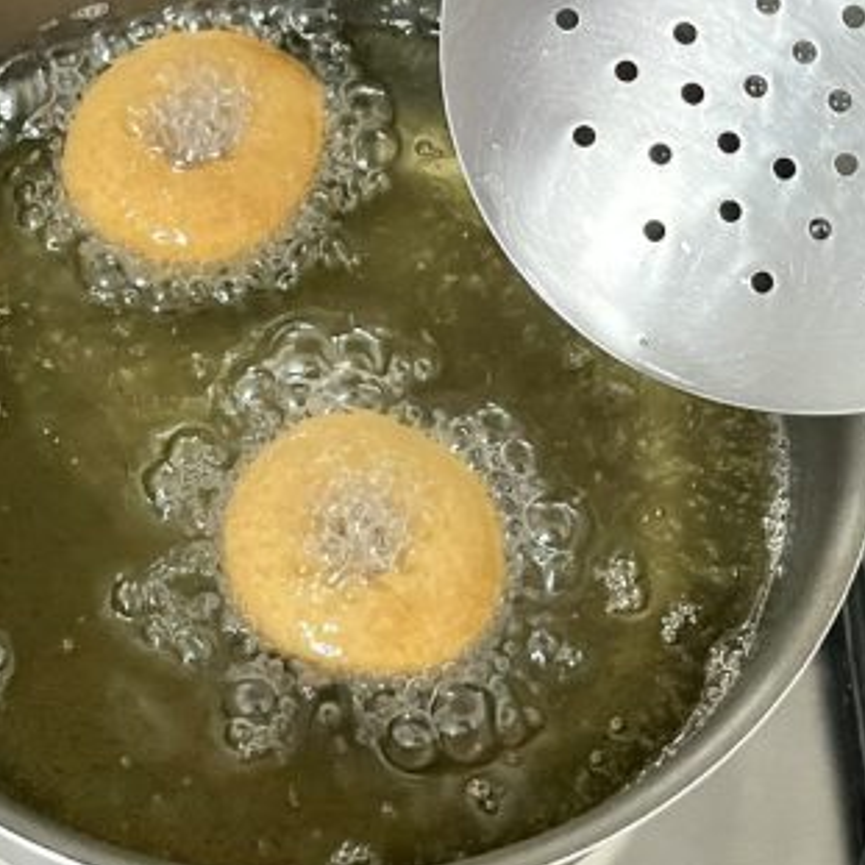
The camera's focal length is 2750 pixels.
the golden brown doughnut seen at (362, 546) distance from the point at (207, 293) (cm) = 6.4
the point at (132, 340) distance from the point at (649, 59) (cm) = 10.7
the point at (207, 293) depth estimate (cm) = 49.7
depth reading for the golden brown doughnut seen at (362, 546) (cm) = 45.9
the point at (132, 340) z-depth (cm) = 49.2
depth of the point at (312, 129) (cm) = 49.9
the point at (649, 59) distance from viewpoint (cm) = 44.7
